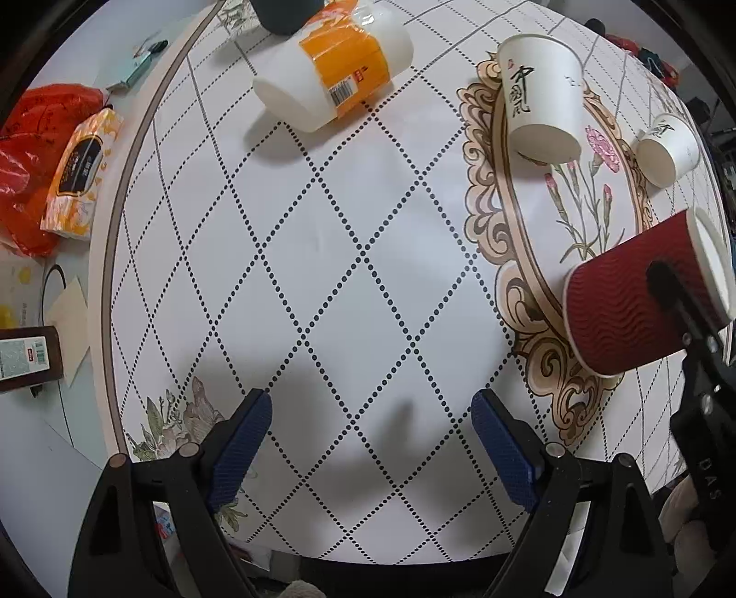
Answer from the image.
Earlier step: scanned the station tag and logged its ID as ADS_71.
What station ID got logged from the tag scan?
ADS_71

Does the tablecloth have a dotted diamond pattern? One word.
Yes

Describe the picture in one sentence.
A wrist or gripper camera looks down at a table with a patterned cover, with cups and a labelled white container on it, and black gripper fingers with blue pads at the bottom.

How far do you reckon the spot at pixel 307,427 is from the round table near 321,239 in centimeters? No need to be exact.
around 12 centimetres

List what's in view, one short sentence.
A red ribbed cup, two white paper cups, a white bottle-like container with an orange label, a dark object at the top edge, a red plastic bag, an orange-and-white packet, a patterned tablecloth and black gripper parts.

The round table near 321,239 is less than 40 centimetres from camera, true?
yes

